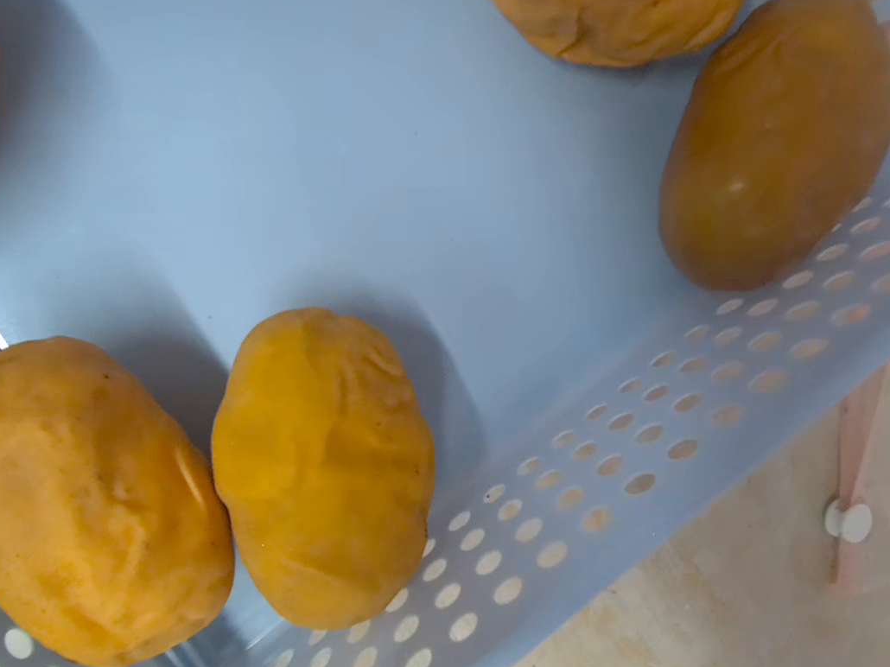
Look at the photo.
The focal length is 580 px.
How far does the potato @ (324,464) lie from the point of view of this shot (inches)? 6.0 inches.
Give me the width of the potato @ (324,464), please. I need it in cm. 6.1 centimeters.
